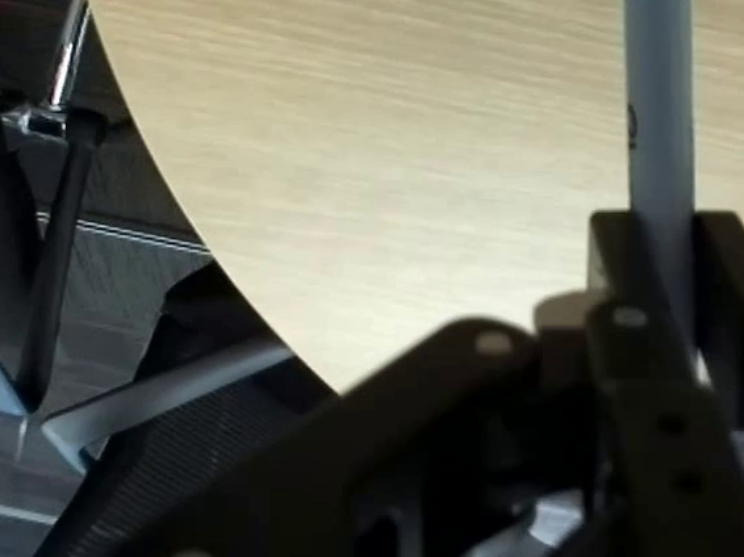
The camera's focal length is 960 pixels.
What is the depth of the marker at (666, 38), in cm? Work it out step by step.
Real size ≈ 1.1 cm
Edge pixels: (625, 38), (690, 38)
Apparent size = 690 − 625 = 65 px
Distance from the camera = focal length × real size ÷ apparent size = 960 × 1.1 ÷ 65 = 16.2 cm
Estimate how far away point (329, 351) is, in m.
0.479
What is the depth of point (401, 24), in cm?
31.5
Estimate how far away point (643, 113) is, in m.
0.167
